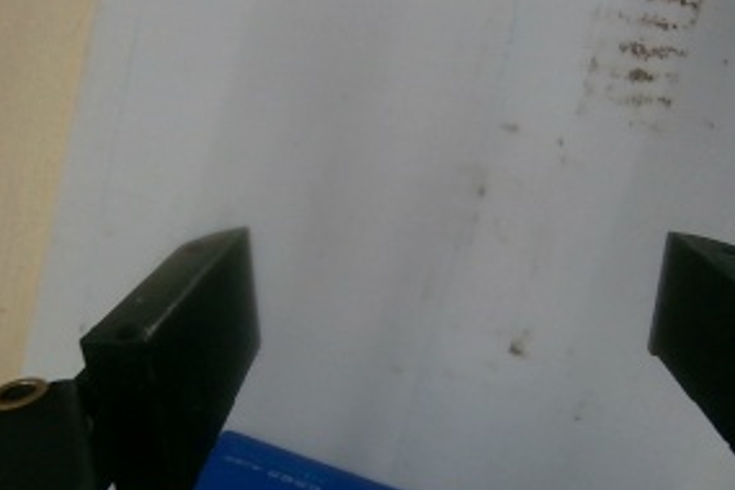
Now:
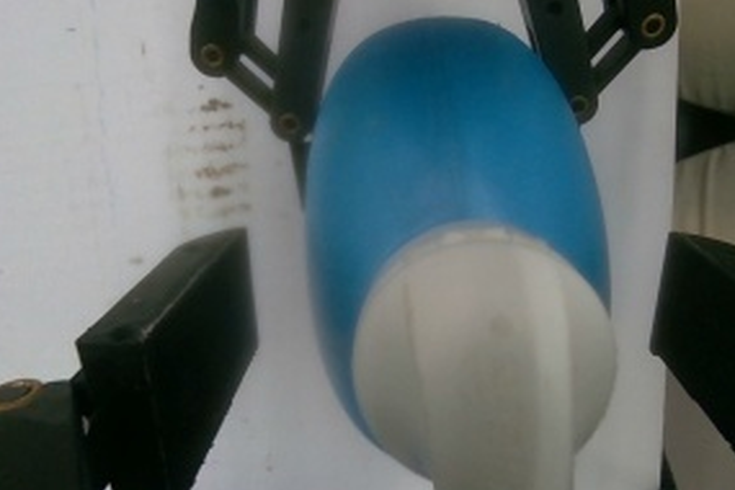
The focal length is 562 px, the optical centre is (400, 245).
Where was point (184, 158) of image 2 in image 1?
[612, 24]
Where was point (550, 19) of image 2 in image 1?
moved
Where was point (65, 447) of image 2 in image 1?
on the gripper
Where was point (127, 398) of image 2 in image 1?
on the gripper
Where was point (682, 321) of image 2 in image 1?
on the gripper
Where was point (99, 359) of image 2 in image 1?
on the gripper
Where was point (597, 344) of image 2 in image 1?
out of view
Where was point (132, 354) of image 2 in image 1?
on the gripper
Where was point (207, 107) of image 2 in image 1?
out of view
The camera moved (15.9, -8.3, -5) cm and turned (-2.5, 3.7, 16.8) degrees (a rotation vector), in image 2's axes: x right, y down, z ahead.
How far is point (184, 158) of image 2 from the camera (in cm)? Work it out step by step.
Same point in image 1: (612, 24)
Lens distortion: small
With the camera's turn undone = (612, 24) rotated by (2.5, -3.7, -16.8) degrees = (500, -47)
Parallax in x = 500 - 184 = 316 px
Pixels from centre = 500 - 400 = 100 px
Depth = (focal length * move right - pixels from centre * move ahead) / parallax = (562 * 15.9 - 100 * (-5)) / 316 = (8935.8 - (-500)) / 316 = 9435.8 / 316 = 29.9 cm
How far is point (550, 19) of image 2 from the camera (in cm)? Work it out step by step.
Same point in image 1: it moved, so can't triangulate
Depth: about 12.0 cm
